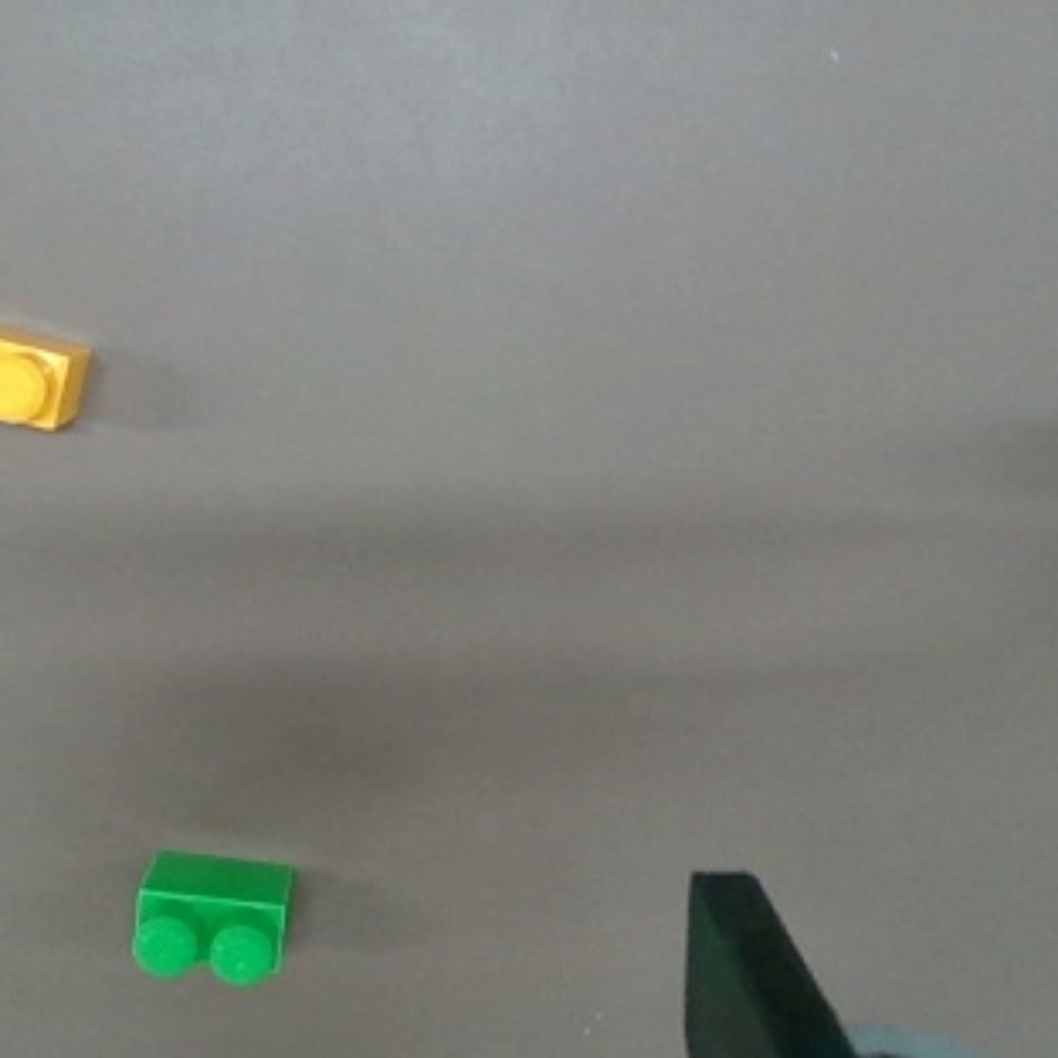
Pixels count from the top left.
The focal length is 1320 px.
Moving the green brick at (218, 913) away from the photo's centre by pulling: which side is the puller on, left or right? -> left
Cutting the print down the middle and keeping only the left piece, would you still have most of the green brick at (218, 913)? -> yes
